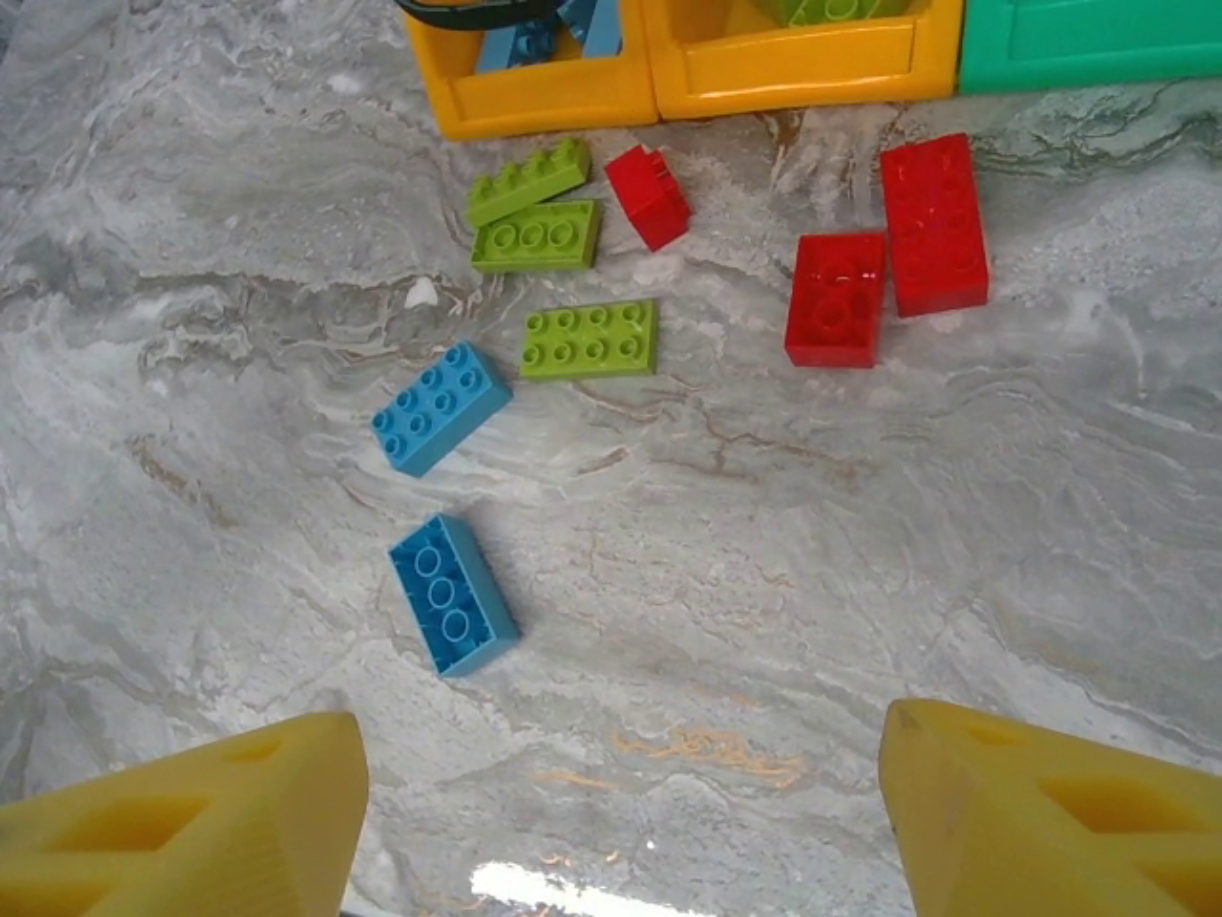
Operator: Determine whether the blue brick @ column 468, row 629 is narrower than 7 cm. Yes or no?
Robot: yes
Operator: Would you mind estimating how wide the lime green plastic brick @ column 587, row 342 is?
Robot: ~3.2 cm
Operator: Let me know the depth of the lime green lego @ column 545, row 237.
Robot: ~35.9 cm
Operator: Distance of the blue brick @ column 468, row 629 relative to the orange rectangular plastic bin @ column 722, row 56?
Robot: ~25.7 cm
